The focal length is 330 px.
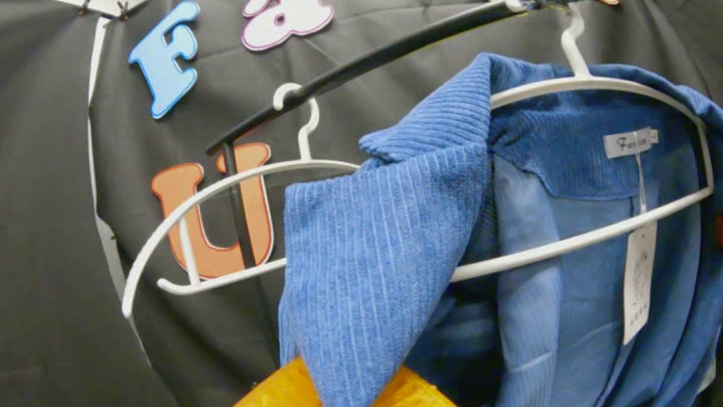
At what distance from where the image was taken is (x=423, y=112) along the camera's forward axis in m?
0.138

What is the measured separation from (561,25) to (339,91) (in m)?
0.556

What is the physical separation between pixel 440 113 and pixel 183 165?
2.138 ft

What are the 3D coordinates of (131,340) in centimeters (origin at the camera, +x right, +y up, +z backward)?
(-54.9, -37.7, -56.4)

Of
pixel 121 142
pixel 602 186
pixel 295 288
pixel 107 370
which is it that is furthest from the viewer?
pixel 121 142

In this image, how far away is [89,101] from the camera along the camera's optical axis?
0.599m

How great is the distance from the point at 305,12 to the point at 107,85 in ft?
1.896

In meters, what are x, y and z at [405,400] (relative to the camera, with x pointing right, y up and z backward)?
(0.015, -0.073, -0.087)

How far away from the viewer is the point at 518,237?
15.2cm

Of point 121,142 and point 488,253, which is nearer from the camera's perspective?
point 488,253

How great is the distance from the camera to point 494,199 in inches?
6.43

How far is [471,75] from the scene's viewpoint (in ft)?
0.440

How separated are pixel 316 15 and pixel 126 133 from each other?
1.829 ft

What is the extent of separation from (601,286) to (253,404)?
0.201m

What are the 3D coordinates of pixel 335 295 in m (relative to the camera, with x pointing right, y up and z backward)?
(-0.009, -0.036, -0.107)

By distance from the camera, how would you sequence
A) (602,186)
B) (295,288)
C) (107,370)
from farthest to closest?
(107,370) → (602,186) → (295,288)

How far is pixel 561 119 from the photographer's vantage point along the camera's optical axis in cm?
15.0

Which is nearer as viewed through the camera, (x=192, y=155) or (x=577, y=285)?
(x=577, y=285)

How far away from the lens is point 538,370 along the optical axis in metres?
0.136

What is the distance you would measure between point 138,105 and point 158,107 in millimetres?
76

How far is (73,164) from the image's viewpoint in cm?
52.9

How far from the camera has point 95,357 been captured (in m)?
0.450

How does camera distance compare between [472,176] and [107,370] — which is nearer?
[472,176]
